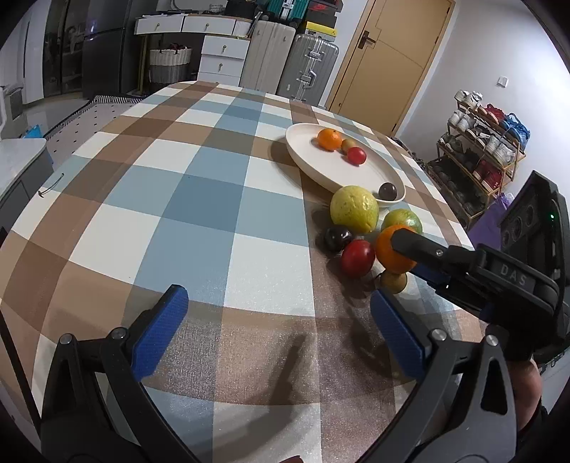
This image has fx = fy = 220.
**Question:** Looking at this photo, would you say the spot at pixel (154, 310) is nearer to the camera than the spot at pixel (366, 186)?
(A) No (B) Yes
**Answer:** (B) Yes

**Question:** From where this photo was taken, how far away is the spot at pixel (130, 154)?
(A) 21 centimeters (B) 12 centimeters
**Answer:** (A) 21 centimeters

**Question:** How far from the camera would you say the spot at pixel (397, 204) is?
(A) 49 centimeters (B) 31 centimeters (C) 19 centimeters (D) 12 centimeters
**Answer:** (B) 31 centimeters

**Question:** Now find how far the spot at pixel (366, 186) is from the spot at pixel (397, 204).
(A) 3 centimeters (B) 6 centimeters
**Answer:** (B) 6 centimeters

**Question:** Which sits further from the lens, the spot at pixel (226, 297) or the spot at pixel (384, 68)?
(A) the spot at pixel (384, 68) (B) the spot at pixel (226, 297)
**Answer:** (A) the spot at pixel (384, 68)

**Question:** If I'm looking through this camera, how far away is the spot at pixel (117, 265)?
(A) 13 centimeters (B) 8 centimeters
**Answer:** (A) 13 centimeters

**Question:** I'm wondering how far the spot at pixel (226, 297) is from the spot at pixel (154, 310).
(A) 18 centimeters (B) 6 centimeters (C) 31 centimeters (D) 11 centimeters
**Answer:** (B) 6 centimeters

